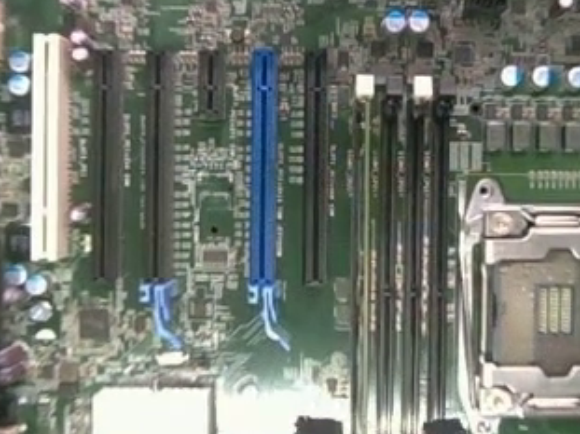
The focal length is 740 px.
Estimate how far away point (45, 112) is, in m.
0.278
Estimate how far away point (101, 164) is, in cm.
28.4
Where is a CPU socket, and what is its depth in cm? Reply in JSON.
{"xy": [558, 315], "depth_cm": 29.2}
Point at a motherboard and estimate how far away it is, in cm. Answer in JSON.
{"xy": [375, 189], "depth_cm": 29.3}
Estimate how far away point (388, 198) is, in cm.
29.2
